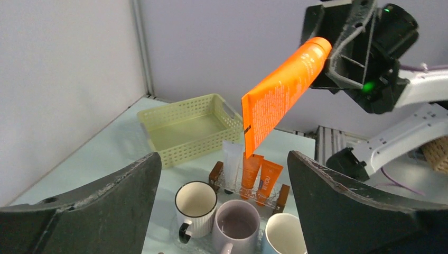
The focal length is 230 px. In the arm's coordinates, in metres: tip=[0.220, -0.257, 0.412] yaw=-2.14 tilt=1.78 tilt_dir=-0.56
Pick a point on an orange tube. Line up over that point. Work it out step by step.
Orange tube: at (269, 100)
Where the gripper would land: below the picture
Offset right in the picture ~ 0.029 m
Offset up in the picture ~ 0.021 m
Picture right, in the arm's axes = (cos(yaw), sin(yaw)) = (cos(-2.14), sin(-2.14)) = (-0.539, -0.842)
Picture up, in the arm's axes = (-sin(yaw), cos(yaw)) = (0.842, -0.539)
Move = offset right * picture right + offset up * picture up = 0.029 * (-0.539, -0.842) + 0.021 * (0.842, -0.539) = (0.002, -0.036) m
New position = tip + move = (0.220, -0.257) + (0.002, -0.036) = (0.222, -0.293) m
Distance to move = sqrt(0.002**2 + (-0.036)**2) = 0.036 m
Lined up before the move (within 0.02 m)? 0.036 >= 0.02, so no
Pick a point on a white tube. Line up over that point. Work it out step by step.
White tube: at (232, 148)
Where the gripper would land: below the picture
Offset right in the picture ~ 0.025 m
Offset up in the picture ~ 0.257 m
Picture right, in the arm's axes = (cos(yaw), sin(yaw)) = (cos(-2.14), sin(-2.14)) = (-0.539, -0.842)
Picture up, in the arm's axes = (-sin(yaw), cos(yaw)) = (0.842, -0.539)
Move = offset right * picture right + offset up * picture up = 0.025 * (-0.539, -0.842) + 0.257 * (0.842, -0.539) = (0.203, -0.160) m
New position = tip + move = (0.220, -0.257) + (0.203, -0.160) = (0.423, -0.417) m
Distance to move = sqrt(0.203**2 + (-0.160)**2) = 0.258 m
Lined up before the move (within 0.02 m)? 0.258 >= 0.02, so no
